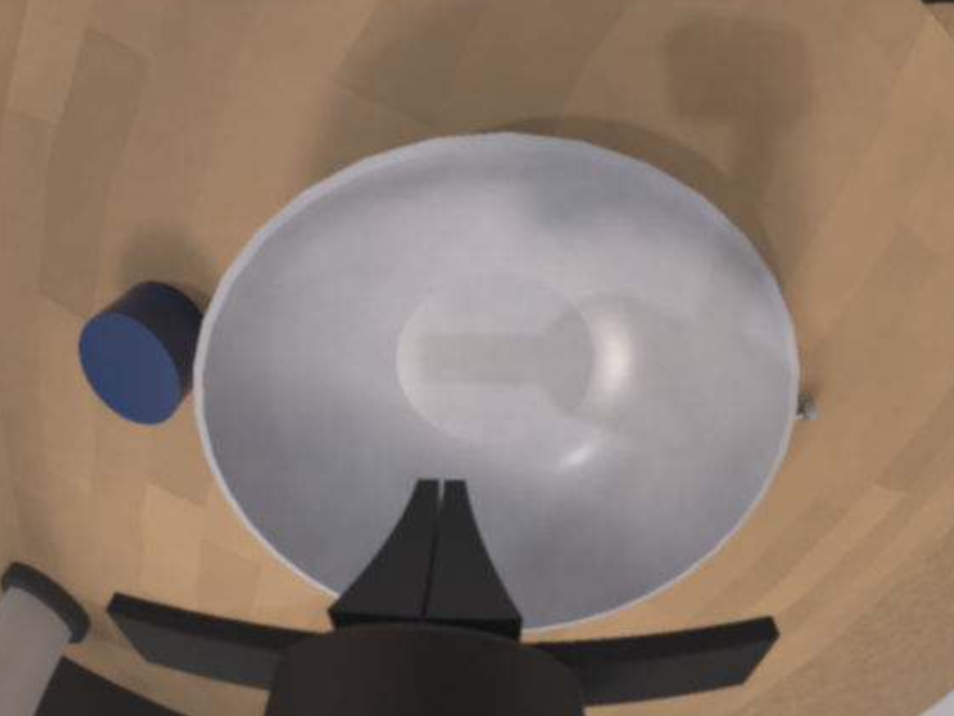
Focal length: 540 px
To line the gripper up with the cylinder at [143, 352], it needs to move 11.7 cm to the left.
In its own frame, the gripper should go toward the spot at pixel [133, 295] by 12.8 cm to the left and 2.7 cm up.
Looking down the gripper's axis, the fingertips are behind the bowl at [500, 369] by 8.2 cm.
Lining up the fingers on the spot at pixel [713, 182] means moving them 9.4 cm to the right and 6.3 cm up.
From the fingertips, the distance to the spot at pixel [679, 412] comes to 10.7 cm.
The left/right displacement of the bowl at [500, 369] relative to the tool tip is 1.6 cm to the right.
